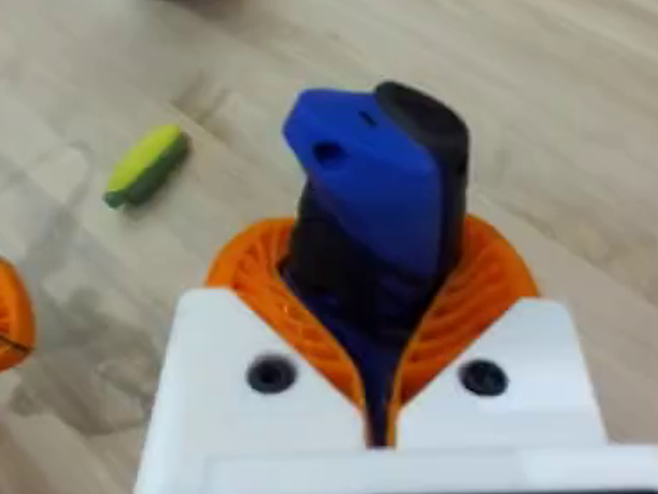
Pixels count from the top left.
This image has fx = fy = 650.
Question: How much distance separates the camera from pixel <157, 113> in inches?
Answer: about 24.7 inches

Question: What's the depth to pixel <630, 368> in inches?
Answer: about 17.9 inches

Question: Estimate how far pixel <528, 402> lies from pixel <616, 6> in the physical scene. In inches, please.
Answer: about 22.1 inches

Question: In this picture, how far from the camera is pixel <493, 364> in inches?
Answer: about 5.2 inches

